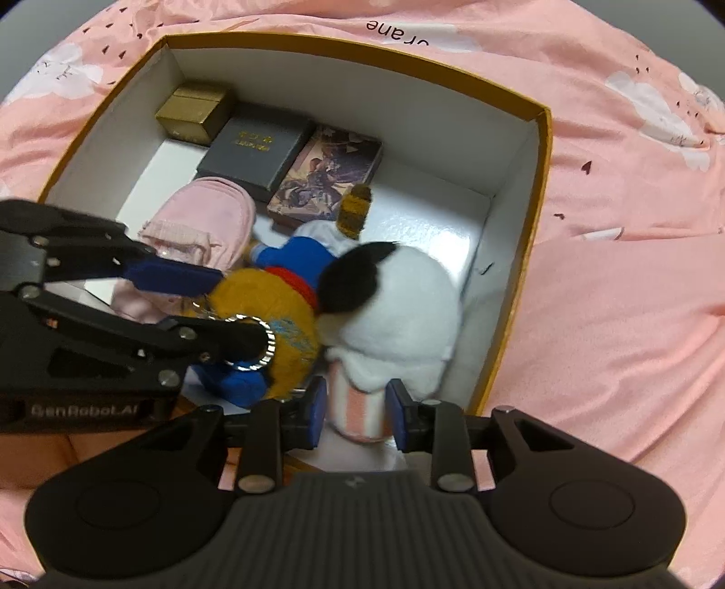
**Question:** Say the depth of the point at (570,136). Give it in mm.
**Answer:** 271 millimetres

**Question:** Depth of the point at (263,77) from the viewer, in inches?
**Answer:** 8.5 inches

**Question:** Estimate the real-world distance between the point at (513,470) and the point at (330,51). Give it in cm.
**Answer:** 23.7 centimetres

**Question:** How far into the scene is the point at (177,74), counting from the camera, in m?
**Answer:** 0.223 metres

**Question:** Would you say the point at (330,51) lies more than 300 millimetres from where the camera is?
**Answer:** no

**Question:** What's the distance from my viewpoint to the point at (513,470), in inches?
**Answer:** 2.4 inches

